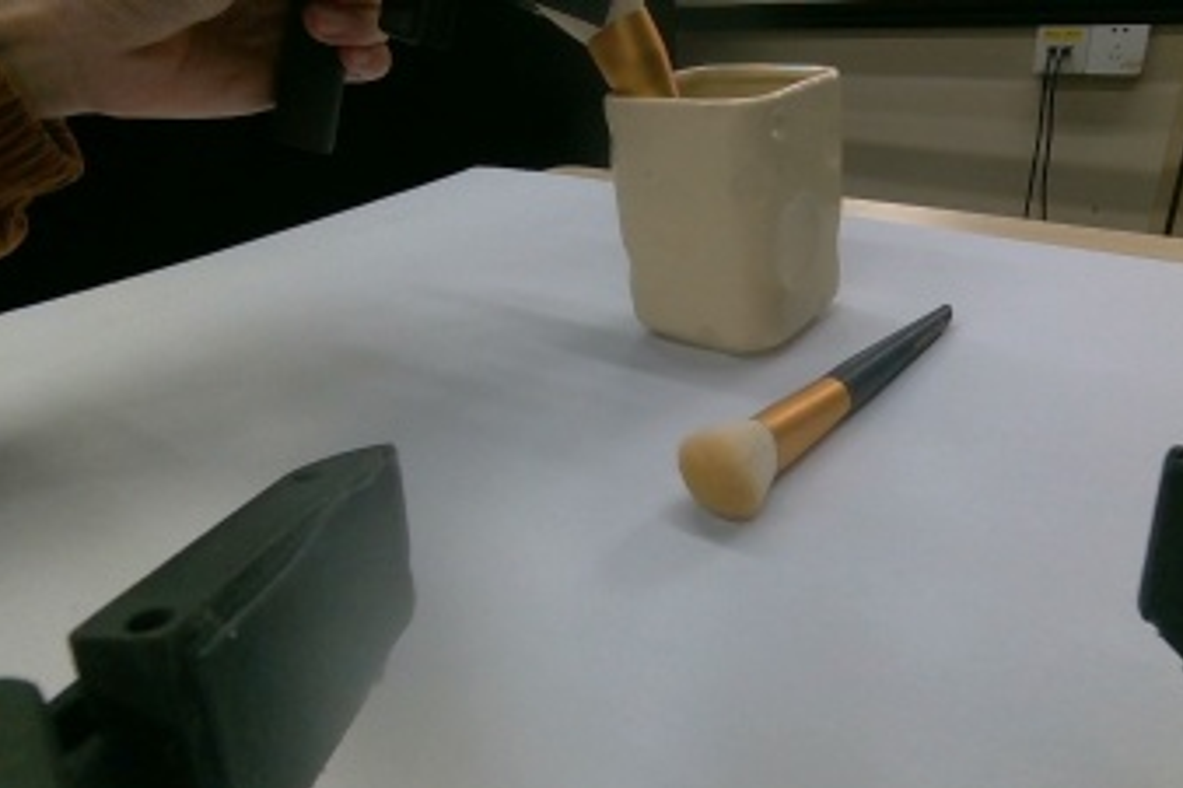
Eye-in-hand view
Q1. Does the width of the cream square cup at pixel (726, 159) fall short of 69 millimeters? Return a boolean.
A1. False

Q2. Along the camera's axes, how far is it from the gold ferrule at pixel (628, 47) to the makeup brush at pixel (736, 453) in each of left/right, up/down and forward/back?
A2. 40 millimeters right / 156 millimeters down / 64 millimeters back

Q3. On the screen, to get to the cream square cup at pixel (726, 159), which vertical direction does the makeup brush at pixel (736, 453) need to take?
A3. Up

